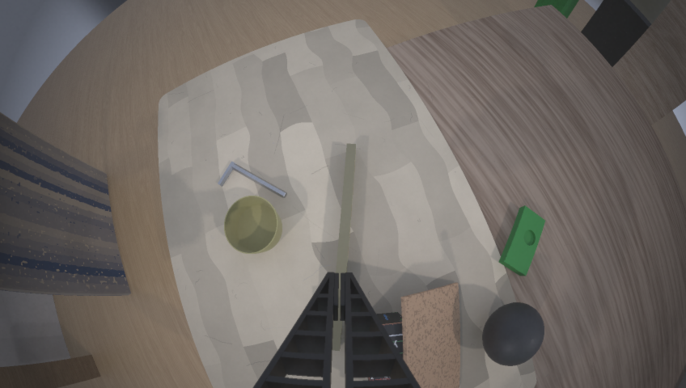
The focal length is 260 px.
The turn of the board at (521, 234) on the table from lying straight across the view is 57 deg.
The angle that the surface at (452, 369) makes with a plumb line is 50 deg.
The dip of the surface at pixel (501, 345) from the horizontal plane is 53 deg.
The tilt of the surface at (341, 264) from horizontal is 1 deg.
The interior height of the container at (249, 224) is 1.0 inches.
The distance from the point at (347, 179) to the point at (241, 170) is 4.9 inches.
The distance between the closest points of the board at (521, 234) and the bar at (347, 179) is 6.6 inches.
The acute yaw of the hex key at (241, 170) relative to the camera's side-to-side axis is 29 deg.
